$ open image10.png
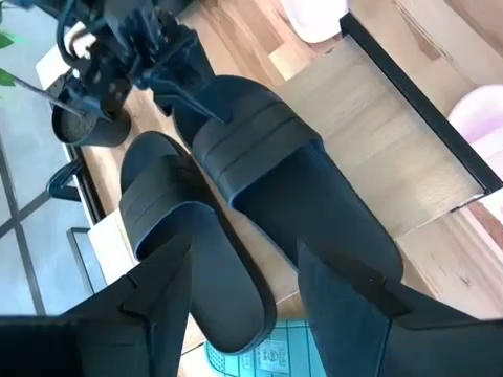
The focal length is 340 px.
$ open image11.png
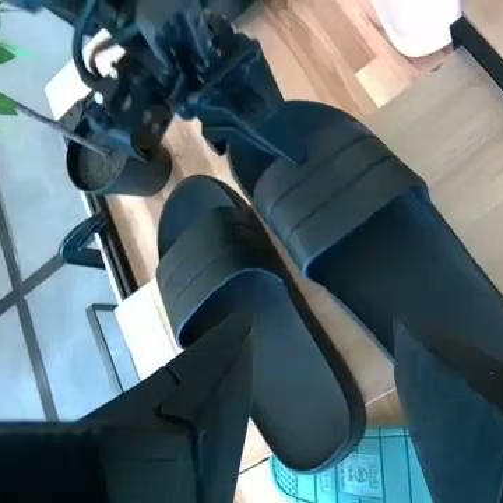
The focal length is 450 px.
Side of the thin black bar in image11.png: right.
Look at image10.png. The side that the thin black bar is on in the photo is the right.
